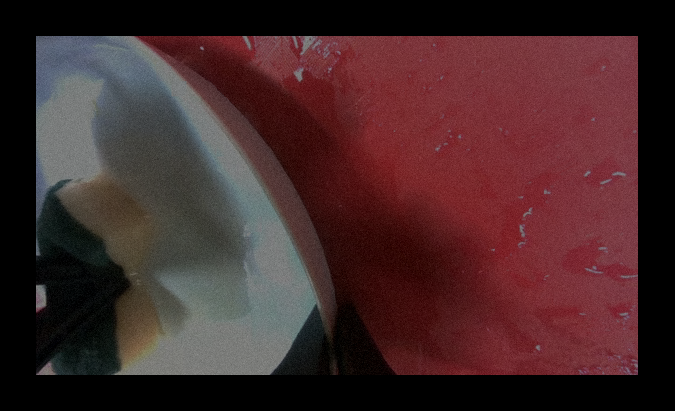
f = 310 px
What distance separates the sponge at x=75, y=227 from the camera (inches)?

Approx. 4.5 in.

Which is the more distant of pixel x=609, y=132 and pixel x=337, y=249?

Pixel x=337, y=249.

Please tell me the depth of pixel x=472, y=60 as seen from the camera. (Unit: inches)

Approx. 2.4 in.

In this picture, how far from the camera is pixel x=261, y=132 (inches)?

Approx. 3.5 in.

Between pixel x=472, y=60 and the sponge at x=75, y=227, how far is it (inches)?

Approx. 5.6 in.

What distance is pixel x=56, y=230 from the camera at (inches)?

Approx. 4.6 in.

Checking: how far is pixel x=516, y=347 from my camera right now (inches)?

Approx. 3.0 in.

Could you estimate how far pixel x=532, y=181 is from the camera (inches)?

Approx. 2.5 in.

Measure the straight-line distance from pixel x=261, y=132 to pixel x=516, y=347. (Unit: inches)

Approx. 3.5 in.

